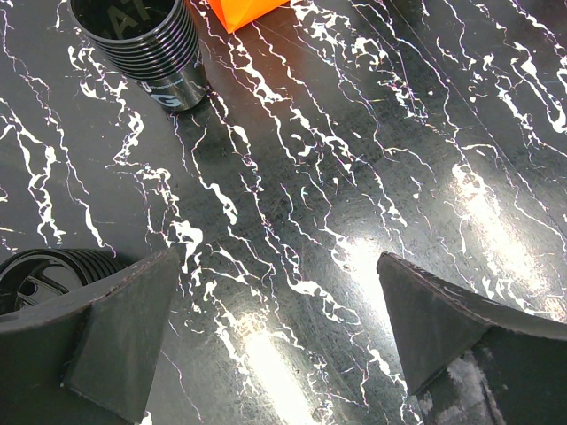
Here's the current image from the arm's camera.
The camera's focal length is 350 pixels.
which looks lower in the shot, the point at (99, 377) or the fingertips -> the point at (99, 377)
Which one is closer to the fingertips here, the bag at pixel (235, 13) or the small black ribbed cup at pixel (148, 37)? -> small black ribbed cup
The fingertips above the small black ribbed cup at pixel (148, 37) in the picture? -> no
